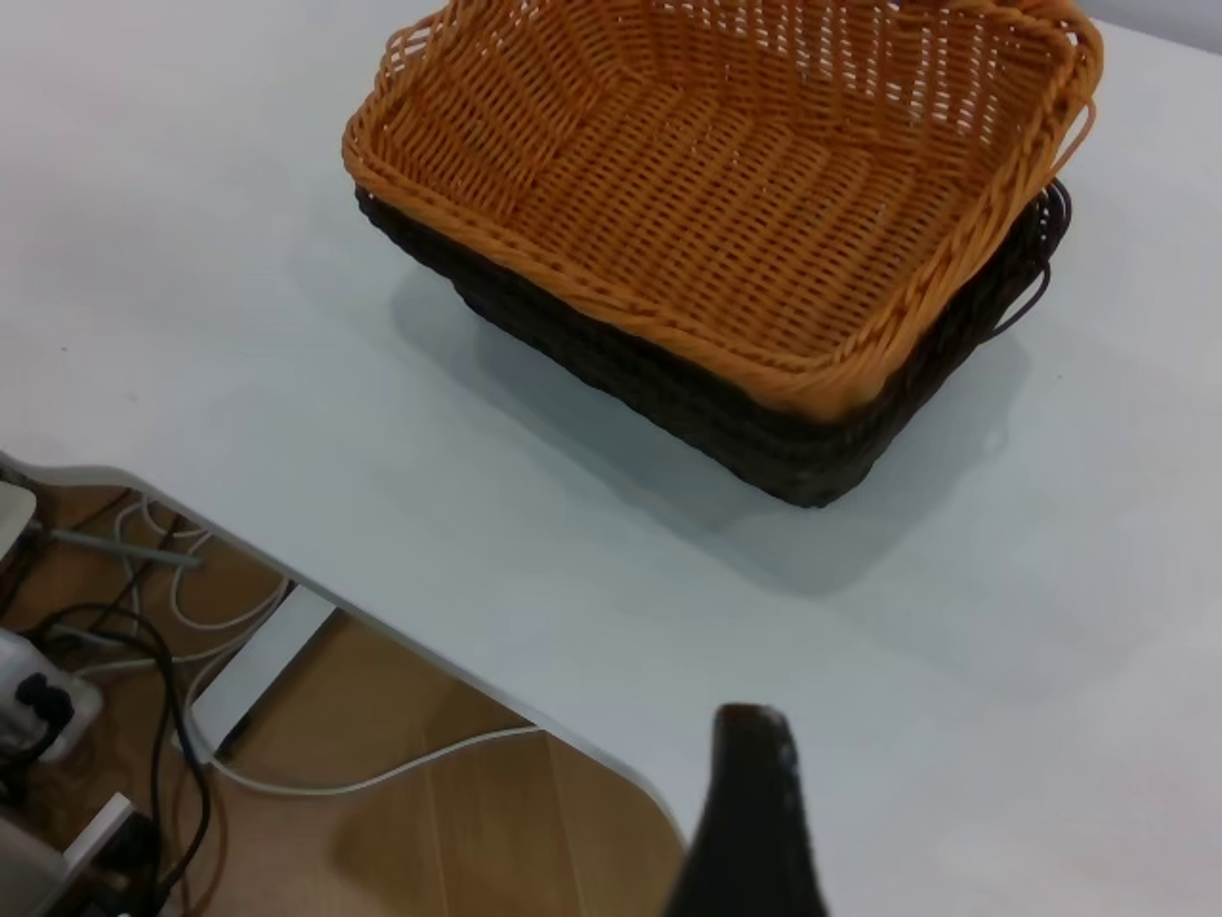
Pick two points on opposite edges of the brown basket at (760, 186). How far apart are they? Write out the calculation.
Real size ≈ 26.0 cm
Edge pixels: (403, 210), (1020, 210)
Apparent size = 1020 - 403 = 617 px
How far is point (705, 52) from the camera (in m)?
0.603
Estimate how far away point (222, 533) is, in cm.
58.0
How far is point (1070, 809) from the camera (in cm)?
46.8
